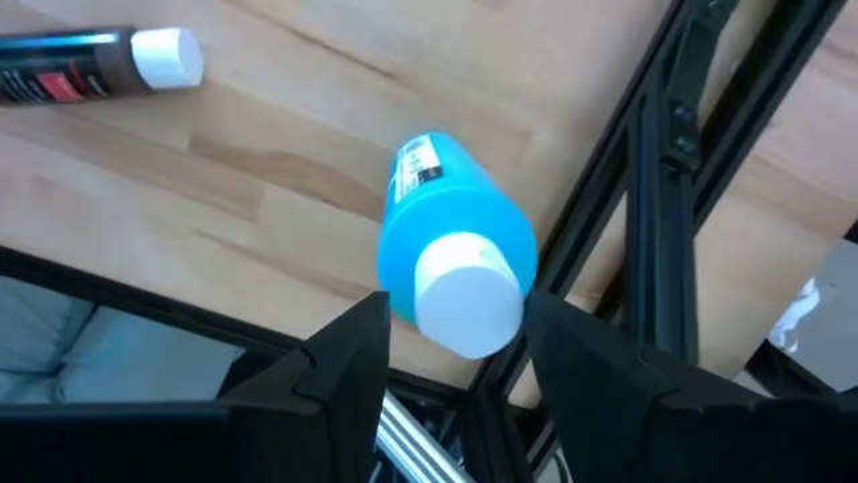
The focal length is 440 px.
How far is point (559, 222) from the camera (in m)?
0.27
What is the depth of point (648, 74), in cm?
22.9
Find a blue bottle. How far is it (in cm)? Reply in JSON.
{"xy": [457, 246], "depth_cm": 11.3}
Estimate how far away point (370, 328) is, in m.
0.08
